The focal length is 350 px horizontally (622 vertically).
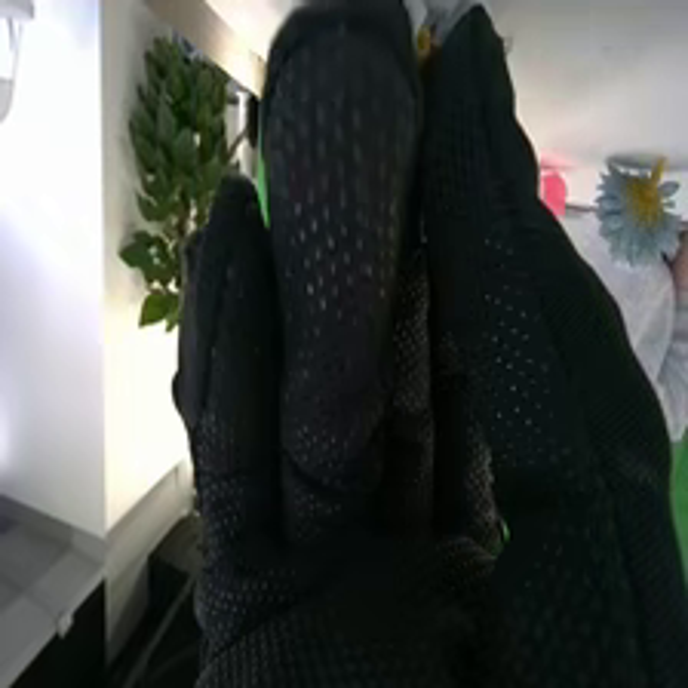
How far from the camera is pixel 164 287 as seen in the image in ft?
7.17

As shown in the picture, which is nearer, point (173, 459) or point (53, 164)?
point (53, 164)

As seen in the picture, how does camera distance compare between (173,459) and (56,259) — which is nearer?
(56,259)

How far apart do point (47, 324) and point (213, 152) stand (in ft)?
3.54

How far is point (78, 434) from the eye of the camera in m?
2.06

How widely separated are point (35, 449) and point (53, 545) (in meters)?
0.41

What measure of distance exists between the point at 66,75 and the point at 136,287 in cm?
68.4

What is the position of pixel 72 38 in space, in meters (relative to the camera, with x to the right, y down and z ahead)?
(-1.356, -0.841, 1.697)

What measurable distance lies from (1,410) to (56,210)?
2.778ft

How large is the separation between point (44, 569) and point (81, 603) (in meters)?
0.28

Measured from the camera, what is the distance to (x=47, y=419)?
80.90 inches

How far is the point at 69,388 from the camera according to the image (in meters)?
2.01

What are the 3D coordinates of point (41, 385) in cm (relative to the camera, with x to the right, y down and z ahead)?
(-179.6, 14.5, 202.0)

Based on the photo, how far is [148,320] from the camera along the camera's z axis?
2137 millimetres

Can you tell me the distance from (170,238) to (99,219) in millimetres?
362

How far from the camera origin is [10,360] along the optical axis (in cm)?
200.5

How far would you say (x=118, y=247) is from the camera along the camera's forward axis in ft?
6.31

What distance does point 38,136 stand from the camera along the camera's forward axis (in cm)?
177.7

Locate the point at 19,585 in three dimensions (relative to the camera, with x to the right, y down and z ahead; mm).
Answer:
(-1976, 828, 2085)

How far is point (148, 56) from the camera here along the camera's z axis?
6.022 ft
